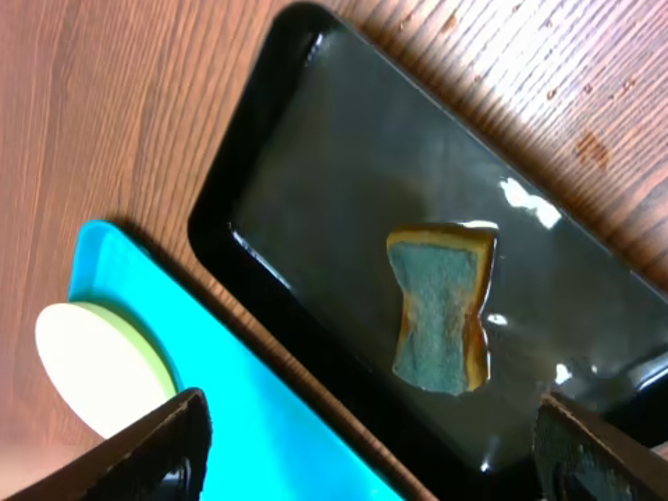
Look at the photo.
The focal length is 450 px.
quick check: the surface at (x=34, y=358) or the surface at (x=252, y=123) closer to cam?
surface at (x=252, y=123)
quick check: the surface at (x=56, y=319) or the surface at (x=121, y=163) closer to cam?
surface at (x=121, y=163)
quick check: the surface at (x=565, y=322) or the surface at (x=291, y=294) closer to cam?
surface at (x=565, y=322)
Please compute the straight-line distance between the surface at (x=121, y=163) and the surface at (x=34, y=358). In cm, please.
40.1
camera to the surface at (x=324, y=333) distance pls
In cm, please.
32.2
